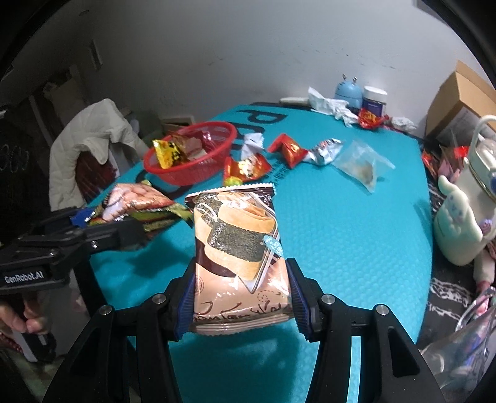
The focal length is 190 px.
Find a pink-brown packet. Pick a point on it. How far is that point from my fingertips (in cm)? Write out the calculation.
Where the fingertips would meet: at (246, 264), depth ≈ 12.9 cm
Pink-brown packet: at (241, 291), depth ≈ 9.6 cm
Ahead = object depth − fingertip depth = 9.6 − 12.9 = -3.3 cm
Right of the fingertips ≈ -0.2 cm
Down from the fingertips ≈ 0.6 cm
Total distance = √(ahead² + right² + down²) = √((-3.3)² + (-0.2)² + 0.6²) = 3.4 cm
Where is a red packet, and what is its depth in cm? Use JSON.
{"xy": [290, 148], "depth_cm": 29.5}
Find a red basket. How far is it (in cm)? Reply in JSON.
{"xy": [195, 171], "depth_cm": 28.0}
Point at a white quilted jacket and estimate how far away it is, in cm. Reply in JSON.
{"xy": [100, 123], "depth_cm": 56.2}
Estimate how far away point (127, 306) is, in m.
0.178
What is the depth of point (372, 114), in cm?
36.6
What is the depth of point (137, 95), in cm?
109.5
